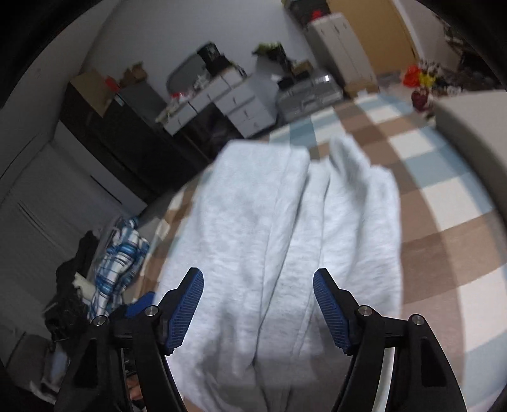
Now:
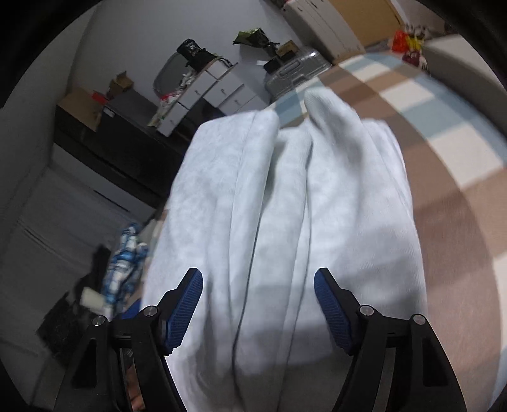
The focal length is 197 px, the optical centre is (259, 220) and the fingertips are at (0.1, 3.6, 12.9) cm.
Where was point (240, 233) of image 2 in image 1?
[276, 248]
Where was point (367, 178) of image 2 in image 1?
[369, 214]
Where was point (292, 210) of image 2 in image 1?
[315, 235]
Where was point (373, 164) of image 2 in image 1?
[375, 204]
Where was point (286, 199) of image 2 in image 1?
[311, 225]
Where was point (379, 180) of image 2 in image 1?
[378, 216]
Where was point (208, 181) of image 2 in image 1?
[249, 201]
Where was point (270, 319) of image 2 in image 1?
[290, 318]
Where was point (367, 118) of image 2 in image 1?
[375, 164]
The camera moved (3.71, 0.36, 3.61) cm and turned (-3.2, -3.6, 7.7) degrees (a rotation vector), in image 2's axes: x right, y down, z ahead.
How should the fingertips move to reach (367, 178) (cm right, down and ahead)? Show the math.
In image 1: (369, 214)
Lens distortion: too large to triangulate
Depth by eye ≈ 12.6 cm
Right of the camera ≈ 7.9 cm
Down from the camera ≈ -3.1 cm
From the fingertips = (right, down, depth) - fingertips = (7.9, -3.1, 12.6) - (0.1, 3.6, 12.9) = (7.8, -6.7, -0.3) cm
Is that point where the fingertips would close? no
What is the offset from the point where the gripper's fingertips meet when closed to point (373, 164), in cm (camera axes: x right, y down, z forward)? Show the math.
In image 1: (375, 204)
Lens distortion: too large to triangulate
Depth by eye ≈ 12.6 cm
Right of the camera ≈ 8.5 cm
Down from the camera ≈ -4.2 cm
From the fingertips = (right, down, depth) - fingertips = (8.5, -4.2, 12.6) - (0.1, 3.6, 12.9) = (8.4, -7.8, -0.3) cm
Is that point where the fingertips would close? no
